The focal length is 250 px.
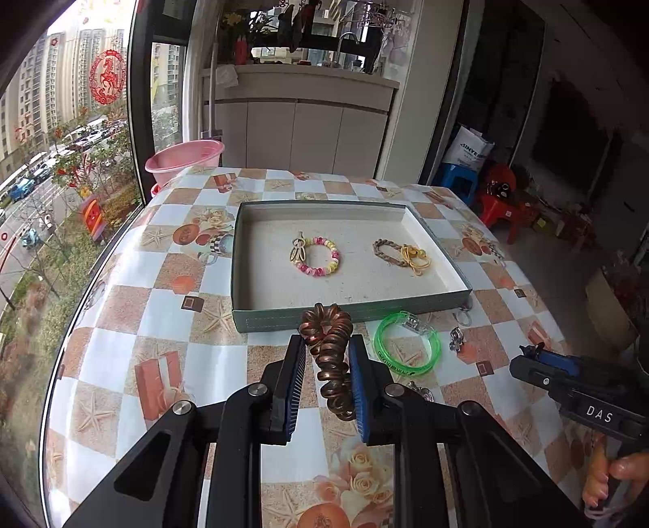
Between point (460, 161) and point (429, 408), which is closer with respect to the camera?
point (429, 408)

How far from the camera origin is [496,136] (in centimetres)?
154.9

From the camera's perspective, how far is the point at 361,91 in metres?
1.175

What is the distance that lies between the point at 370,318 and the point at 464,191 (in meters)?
1.849

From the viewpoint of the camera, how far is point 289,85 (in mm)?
1115

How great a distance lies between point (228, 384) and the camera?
0.656ft

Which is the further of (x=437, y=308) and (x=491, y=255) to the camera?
(x=491, y=255)

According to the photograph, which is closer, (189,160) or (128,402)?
(128,402)

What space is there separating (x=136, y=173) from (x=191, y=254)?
3.499 ft

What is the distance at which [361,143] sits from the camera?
56.86 inches

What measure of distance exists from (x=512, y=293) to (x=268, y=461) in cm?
43.4

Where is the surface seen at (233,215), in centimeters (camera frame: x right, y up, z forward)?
(-15.5, 10.4, 38.4)

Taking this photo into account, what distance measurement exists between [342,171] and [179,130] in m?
1.141

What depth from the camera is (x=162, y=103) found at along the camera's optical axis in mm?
922

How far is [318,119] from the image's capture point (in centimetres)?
130.0

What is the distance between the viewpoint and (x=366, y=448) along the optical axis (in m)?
0.176

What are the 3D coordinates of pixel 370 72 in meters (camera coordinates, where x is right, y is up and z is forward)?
(0.326, 1.562, 1.417)

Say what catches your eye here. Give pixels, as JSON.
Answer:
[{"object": "window", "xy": [61, 134]}]
